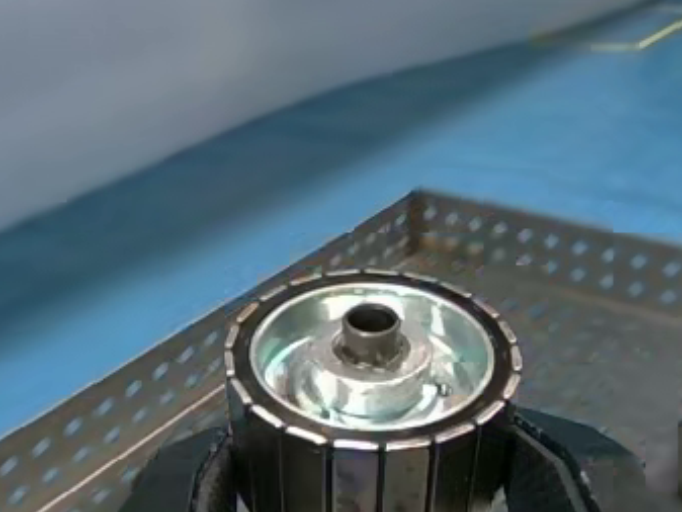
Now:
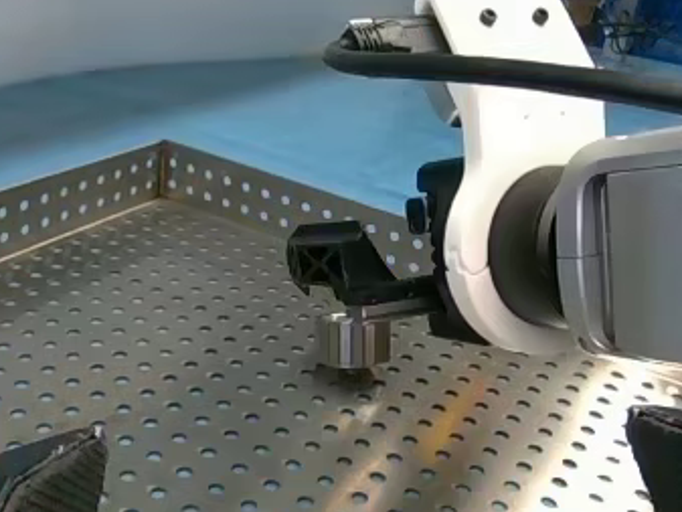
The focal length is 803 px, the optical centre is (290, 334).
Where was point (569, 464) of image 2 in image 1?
out of view
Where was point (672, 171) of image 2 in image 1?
out of view
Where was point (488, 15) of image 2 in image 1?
out of view
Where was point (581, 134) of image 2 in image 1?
out of view
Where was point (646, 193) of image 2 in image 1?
out of view
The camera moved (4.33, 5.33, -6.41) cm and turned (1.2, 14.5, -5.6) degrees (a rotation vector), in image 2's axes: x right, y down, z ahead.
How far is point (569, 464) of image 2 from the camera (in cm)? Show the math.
Same point in image 1: out of view, so can't triangulate
Depth by eye ≈ 32.4 cm
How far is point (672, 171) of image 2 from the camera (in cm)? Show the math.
Same point in image 1: out of view, so can't triangulate
Depth by eye ≈ 17.5 cm
